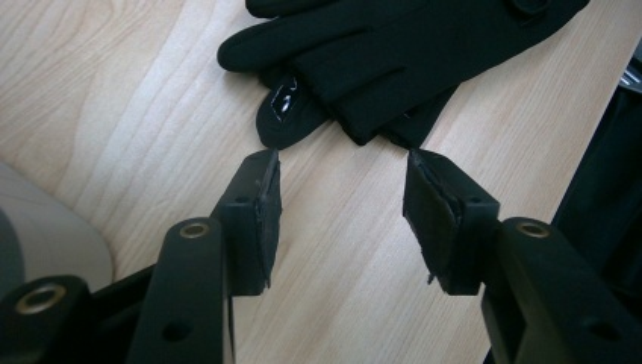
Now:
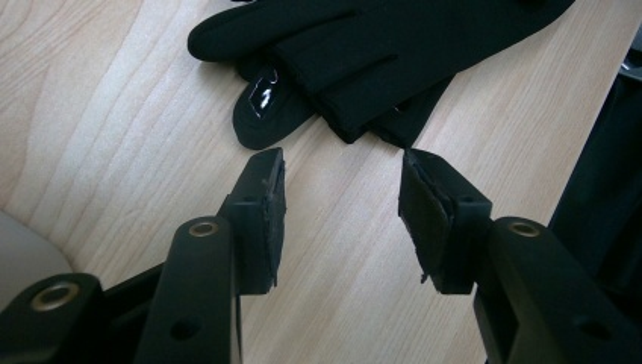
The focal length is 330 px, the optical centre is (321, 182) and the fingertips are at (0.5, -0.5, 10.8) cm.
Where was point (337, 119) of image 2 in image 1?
[348, 126]
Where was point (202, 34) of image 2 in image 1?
[230, 48]
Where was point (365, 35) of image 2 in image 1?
[376, 49]
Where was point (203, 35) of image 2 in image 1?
[231, 49]
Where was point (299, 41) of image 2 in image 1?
[316, 54]
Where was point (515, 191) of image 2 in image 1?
[517, 194]
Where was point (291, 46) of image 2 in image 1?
[309, 59]
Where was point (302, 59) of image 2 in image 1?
[318, 72]
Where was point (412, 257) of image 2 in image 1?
[418, 254]
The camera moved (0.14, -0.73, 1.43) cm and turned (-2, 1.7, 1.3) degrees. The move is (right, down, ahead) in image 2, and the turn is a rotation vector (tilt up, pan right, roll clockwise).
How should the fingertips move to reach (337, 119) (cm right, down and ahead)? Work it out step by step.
In image 1: (348, 126)
Lens distortion: small
With the camera's turn undone = (348, 126) rotated by (2, -1.7, -1.3) degrees = (337, 114)
Disparity in y = 114 - 119 = -5 px, too small to triangulate
Estimated depth ~ 16.2 cm
Right of the camera = (x - centre x) * depth / focal length = (337 - 321) * 16.2 / 330 = 0.8 cm
Down from the camera = (y - centre y) * depth / focal length = (119 - 182) * 16.2 / 330 = -3.1 cm
Offset = (right, down, depth) - fingertips = (0.8, -3.1, 16.2) - (0.5, -0.5, 10.8) = (0.3, -2.6, 5.4) cm
If I closed now, would that point be between the fingertips? no
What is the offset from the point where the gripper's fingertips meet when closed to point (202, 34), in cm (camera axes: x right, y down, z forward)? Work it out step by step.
In image 1: (230, 48)
Lens distortion: small
With the camera's turn undone = (230, 48) rotated by (2, -1.7, -1.3) degrees = (215, 35)
Disparity in x = 215 - 202 = 13 px
Pixels from centre = 215 - 321 = -106 px
Depth = (focal length * move right - pixels from centre * move ahead) / disparity = (330 * 0.14 - (-106) * 1.43) / 13 = (46.2 - (-151.58)) / 13 = 197.78 / 13 = 15.2 cm
Right of the camera = (x - centre x) * depth / focal length = (202 - 321) * 15.2 / 330 = -5.5 cm
Down from the camera = (y - centre y) * depth / focal length = (34 - 182) * 15.2 / 330 = -6.8 cm
Offset = (right, down, depth) - fingertips = (-5.5, -6.8, 15.2) - (0.5, -0.5, 10.8) = (-6.0, -6.3, 4.4) cm
If I closed now, would that point be between the fingertips? no
